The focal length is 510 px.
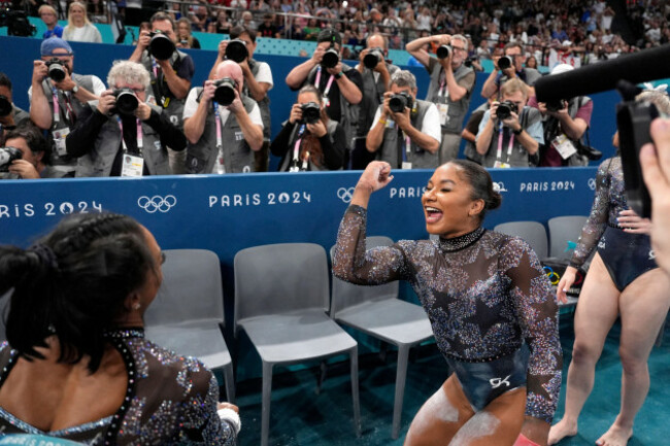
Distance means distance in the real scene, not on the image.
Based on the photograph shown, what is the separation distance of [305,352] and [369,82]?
2.98 meters

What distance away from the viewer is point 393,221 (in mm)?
3631

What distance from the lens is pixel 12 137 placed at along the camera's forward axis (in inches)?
123

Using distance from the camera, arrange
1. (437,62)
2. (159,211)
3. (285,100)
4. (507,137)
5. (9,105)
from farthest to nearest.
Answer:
(285,100) > (437,62) > (507,137) > (9,105) > (159,211)

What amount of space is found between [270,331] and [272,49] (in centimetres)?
580

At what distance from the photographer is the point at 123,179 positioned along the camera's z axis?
8.93ft

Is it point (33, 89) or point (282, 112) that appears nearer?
point (33, 89)

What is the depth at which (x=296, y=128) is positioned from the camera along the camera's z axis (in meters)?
3.67

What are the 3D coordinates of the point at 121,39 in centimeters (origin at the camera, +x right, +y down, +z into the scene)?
(-256, -219, 604)

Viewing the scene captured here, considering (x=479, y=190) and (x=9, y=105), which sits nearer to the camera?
(x=479, y=190)

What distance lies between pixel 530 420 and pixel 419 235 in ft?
7.52

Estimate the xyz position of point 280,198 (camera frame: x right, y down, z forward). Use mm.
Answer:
(-343, -157, 3203)

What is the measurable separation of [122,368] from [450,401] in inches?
49.8

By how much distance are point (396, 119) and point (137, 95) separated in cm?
178

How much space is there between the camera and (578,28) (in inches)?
556

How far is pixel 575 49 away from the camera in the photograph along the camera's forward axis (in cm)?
1087

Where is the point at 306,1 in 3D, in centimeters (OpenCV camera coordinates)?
(-57, -444, 1012)

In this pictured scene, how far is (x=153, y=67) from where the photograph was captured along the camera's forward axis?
13.6 ft

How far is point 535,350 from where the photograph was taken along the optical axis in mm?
1640

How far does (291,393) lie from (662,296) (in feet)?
7.04

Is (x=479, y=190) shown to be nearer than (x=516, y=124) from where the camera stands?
Yes

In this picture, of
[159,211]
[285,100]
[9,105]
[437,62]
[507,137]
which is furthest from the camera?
[285,100]

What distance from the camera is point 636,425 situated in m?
2.95
